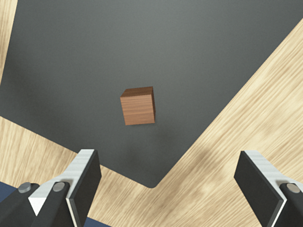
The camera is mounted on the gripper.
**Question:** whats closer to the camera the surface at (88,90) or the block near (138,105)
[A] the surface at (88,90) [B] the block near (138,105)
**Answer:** [B]

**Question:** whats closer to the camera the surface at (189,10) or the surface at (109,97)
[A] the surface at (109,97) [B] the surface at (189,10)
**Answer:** [B]

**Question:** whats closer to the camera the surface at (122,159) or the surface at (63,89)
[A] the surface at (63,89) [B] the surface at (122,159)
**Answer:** [A]

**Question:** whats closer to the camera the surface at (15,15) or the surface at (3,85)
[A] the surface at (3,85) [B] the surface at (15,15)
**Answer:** [B]

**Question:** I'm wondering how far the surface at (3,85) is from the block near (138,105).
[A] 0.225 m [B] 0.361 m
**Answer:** [A]

